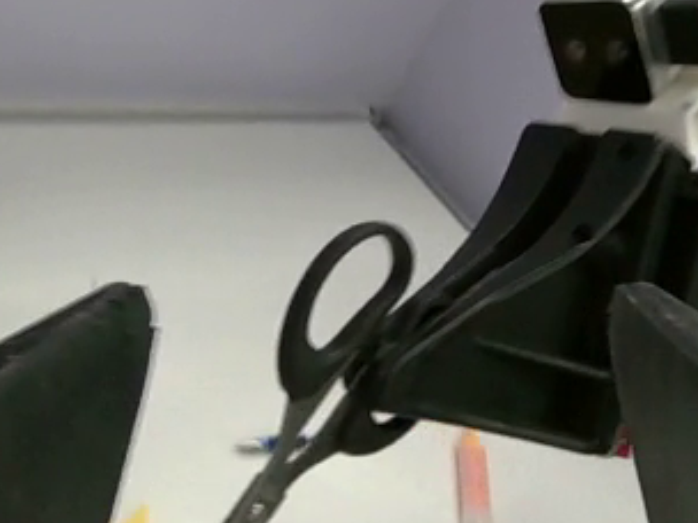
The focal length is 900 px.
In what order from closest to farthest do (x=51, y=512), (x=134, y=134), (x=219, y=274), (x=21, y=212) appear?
(x=51, y=512) < (x=21, y=212) < (x=219, y=274) < (x=134, y=134)

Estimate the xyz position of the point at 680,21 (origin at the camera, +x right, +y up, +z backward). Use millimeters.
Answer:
(110, 79, -285)

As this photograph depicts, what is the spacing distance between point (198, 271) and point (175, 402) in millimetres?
141

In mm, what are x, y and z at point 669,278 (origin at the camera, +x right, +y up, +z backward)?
(100, -5, -275)

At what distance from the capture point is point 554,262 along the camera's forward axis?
0.26 meters

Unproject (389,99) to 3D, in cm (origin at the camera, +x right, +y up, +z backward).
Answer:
(5.3, 20.9, -114.8)

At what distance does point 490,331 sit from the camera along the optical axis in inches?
9.78

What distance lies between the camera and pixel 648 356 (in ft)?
0.41

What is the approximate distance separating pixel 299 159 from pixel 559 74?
648 millimetres

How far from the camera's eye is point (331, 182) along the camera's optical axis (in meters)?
0.95

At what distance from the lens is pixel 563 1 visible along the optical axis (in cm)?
29.9

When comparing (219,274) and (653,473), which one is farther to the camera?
(219,274)

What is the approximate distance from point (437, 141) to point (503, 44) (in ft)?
0.49

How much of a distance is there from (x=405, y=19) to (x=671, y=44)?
30.96 inches

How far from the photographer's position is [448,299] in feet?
0.84

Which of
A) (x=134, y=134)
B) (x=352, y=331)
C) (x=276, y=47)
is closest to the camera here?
(x=352, y=331)

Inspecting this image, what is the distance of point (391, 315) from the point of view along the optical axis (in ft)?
0.80

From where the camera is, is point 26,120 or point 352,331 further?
point 26,120

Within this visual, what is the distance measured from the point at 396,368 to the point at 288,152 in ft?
2.43

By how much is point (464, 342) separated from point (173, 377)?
1.466ft

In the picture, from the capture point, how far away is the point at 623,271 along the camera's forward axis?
268mm

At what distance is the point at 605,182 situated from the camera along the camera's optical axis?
0.897 ft

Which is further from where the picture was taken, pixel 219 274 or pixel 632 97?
pixel 219 274
